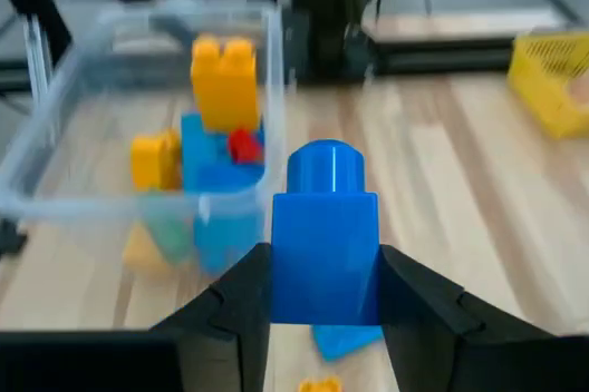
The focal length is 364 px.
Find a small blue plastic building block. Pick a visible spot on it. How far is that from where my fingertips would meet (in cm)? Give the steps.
Where the fingertips would meet: pixel (326, 258), depth ≈ 10.9 cm
Small blue plastic building block: pixel (324, 243), depth ≈ 10.1 cm
Forward = object depth - fingertip depth = 10.1 - 10.9 = -0.8 cm
Right of the fingertips ≈ -0.1 cm
Down from the fingertips ≈ -0.6 cm
Straight-line distance = √(forward² + right² + down²) = √((-0.8)² + (-0.1)² + (-0.6)²) = 1.0 cm
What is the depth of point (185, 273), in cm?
34.9
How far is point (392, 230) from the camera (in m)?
0.37
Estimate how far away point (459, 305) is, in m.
0.07
